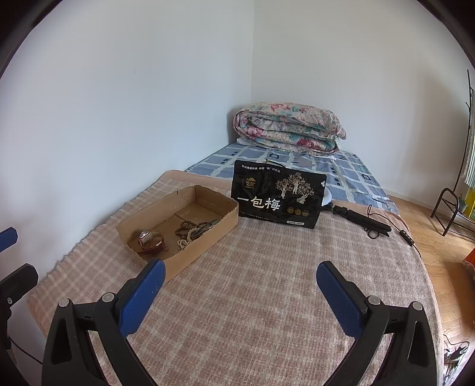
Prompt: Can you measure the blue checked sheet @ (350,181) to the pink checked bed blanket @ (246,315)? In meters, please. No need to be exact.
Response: 0.83 m.

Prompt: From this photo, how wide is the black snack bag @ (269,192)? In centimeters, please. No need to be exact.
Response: 14 cm.

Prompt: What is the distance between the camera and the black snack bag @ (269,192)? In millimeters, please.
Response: 461 mm.

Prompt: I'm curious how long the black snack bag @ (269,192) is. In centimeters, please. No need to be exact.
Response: 23 cm.

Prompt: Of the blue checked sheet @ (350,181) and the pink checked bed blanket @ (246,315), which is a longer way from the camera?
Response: The blue checked sheet.

